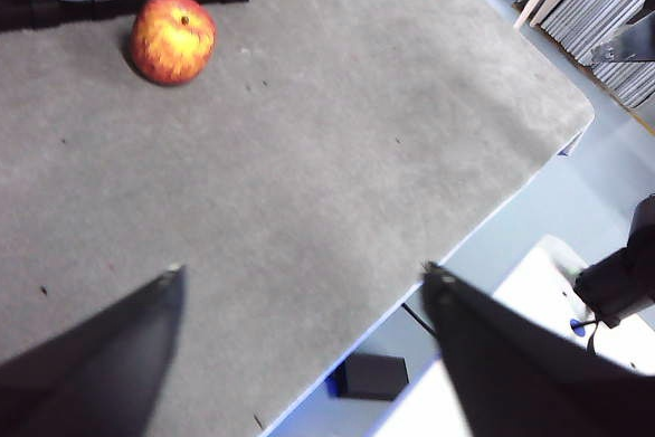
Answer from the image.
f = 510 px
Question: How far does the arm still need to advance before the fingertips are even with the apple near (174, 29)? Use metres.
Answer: 0.327 metres.

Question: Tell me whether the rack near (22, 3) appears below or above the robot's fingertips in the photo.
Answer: Above.

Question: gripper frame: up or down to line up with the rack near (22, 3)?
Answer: Up.

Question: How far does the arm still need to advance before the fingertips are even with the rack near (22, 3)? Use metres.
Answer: 0.333 metres.

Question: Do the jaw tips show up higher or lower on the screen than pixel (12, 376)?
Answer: Higher.

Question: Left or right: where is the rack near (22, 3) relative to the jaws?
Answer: Left.

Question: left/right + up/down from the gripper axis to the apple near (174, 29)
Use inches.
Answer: Left by 4.3 inches; up by 1.6 inches.

